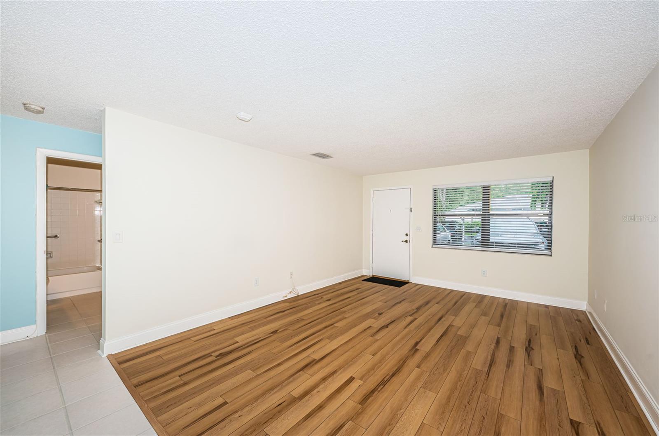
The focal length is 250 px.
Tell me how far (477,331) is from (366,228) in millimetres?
3467

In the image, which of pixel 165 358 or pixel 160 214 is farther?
pixel 160 214

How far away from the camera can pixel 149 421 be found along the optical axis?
5.55 feet

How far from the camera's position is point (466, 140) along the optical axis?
342 cm

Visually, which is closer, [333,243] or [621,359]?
[621,359]

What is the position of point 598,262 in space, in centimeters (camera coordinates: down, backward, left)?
(57, -325, -347)

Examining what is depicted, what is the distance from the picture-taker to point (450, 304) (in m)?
4.05

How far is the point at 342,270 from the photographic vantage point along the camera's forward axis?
5.63 m

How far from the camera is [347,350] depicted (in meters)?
2.60

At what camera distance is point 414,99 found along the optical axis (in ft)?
7.56

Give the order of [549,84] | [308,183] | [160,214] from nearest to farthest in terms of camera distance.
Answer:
[549,84] < [160,214] < [308,183]

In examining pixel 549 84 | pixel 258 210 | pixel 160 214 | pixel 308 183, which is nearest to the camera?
pixel 549 84

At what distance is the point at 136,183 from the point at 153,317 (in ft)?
4.95

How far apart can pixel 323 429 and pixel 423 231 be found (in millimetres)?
4379

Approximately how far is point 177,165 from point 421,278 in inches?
190

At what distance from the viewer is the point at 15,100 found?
2.32m

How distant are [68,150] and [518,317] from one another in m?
6.20

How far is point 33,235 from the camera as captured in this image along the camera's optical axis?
9.49 ft

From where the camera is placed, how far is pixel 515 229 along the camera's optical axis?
438 cm

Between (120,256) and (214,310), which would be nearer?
(120,256)

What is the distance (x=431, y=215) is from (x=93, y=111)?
534 centimetres

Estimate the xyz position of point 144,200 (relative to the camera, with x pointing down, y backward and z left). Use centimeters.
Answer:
(-19, -279, 205)

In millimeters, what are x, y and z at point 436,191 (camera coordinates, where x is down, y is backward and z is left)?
(-539, -5195, -2202)
